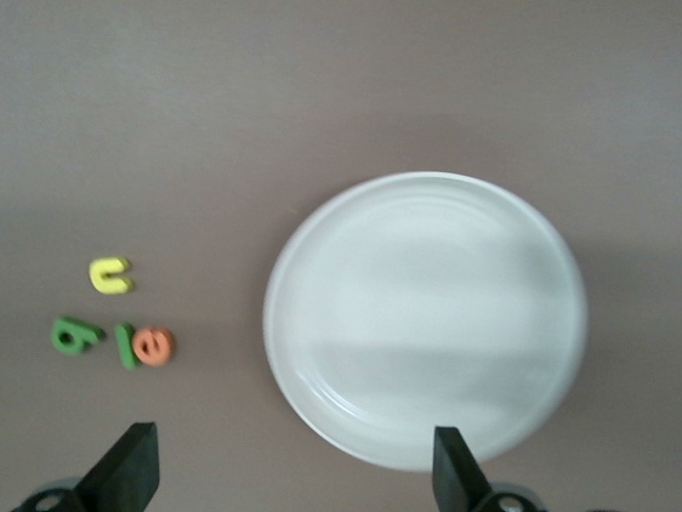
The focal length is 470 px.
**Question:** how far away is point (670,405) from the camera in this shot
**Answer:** approximately 32.2 centimetres

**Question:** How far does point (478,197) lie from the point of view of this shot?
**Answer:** approximately 28.5 centimetres

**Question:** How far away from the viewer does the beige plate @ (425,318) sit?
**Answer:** approximately 31.5 centimetres

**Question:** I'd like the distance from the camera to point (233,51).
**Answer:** approximately 29.3 centimetres

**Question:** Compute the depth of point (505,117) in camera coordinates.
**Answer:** approximately 29.4 centimetres

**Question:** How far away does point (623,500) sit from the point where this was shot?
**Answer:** approximately 33.5 centimetres

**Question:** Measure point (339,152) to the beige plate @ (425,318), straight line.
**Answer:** approximately 12.3 centimetres

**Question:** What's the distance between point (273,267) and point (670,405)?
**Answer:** approximately 28.8 centimetres

